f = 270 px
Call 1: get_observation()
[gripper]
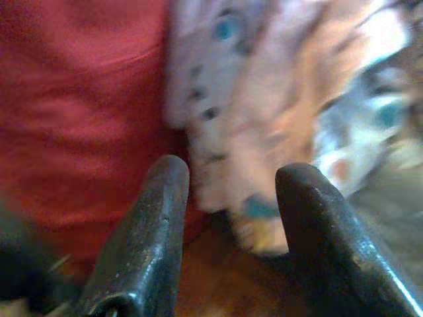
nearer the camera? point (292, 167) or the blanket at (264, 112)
point (292, 167)
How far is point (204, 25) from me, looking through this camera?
0.34 m
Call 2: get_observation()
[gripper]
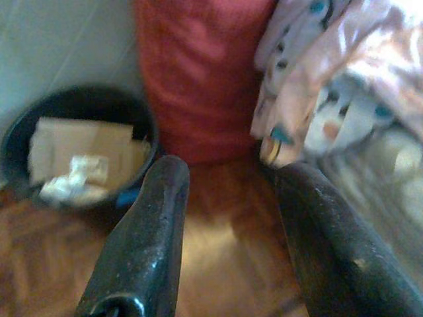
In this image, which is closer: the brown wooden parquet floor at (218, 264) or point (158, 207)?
point (158, 207)
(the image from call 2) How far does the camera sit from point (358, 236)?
0.06 m
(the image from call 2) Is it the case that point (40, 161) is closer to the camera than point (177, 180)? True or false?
false
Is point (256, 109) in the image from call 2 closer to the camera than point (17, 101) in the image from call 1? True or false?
false
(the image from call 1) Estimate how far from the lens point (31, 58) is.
0.22 m
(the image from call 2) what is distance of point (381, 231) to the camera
0.45 m
